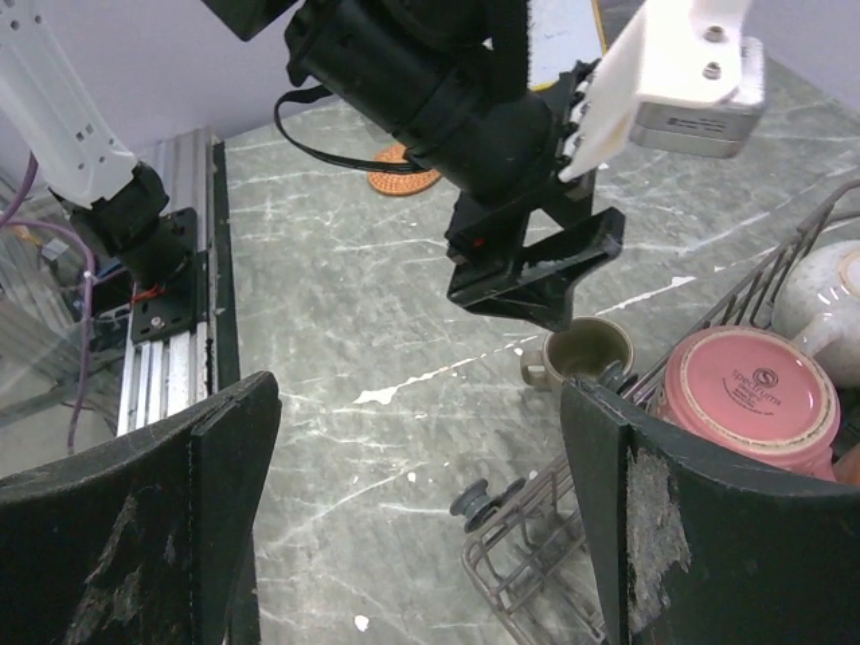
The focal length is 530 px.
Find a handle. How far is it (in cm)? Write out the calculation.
Location: (532, 359)
Edges: (528, 352), (538, 387)
Apparent size = √((538 - 528)² + (387 - 352)²) = 36 px
Real size ≈ 2.9 cm
Depth = focal length × real size / apparent size = 530 × 2.9 / 36 = 42.7 cm
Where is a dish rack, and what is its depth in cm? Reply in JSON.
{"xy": [527, 561], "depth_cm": 36.5}
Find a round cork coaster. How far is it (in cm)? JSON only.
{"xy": [390, 184], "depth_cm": 63.1}
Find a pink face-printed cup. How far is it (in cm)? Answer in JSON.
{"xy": [739, 386], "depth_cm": 28.5}
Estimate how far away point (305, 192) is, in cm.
66.0
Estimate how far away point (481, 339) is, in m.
0.48
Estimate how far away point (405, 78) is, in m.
0.21
